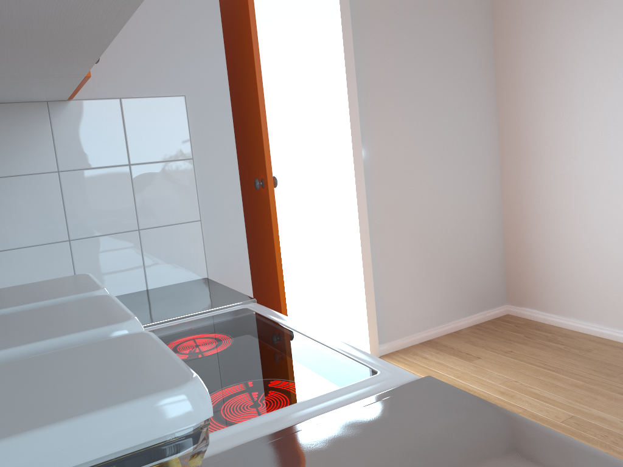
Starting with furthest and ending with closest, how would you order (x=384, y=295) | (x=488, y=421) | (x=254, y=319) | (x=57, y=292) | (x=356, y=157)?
(x=384, y=295)
(x=356, y=157)
(x=254, y=319)
(x=488, y=421)
(x=57, y=292)

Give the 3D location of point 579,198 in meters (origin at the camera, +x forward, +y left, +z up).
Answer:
(3.10, -1.63, 0.17)

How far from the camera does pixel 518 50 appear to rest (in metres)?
3.30

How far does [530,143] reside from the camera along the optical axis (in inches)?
131

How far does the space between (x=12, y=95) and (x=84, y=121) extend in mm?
217

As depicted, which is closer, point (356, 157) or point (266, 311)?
point (266, 311)

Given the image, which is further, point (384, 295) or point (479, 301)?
point (479, 301)

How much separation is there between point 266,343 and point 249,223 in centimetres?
99

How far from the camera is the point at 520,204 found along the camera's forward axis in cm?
346

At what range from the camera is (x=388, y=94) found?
3.08m

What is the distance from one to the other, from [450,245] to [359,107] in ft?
3.51

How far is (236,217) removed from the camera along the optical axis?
1.70 metres

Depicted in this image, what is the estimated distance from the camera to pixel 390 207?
3.14m

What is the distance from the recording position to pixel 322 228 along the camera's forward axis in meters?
16.6

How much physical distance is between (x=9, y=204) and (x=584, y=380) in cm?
256

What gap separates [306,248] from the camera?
44.0 ft

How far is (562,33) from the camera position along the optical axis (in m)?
3.04

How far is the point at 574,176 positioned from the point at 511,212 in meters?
0.50

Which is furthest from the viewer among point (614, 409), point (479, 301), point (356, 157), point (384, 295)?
point (479, 301)

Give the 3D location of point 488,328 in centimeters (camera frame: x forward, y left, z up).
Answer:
(343, -123, -64)

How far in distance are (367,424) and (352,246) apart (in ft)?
40.7

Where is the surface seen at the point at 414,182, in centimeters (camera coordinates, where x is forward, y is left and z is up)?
(322, -71, 27)

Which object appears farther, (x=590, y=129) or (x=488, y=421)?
(x=590, y=129)
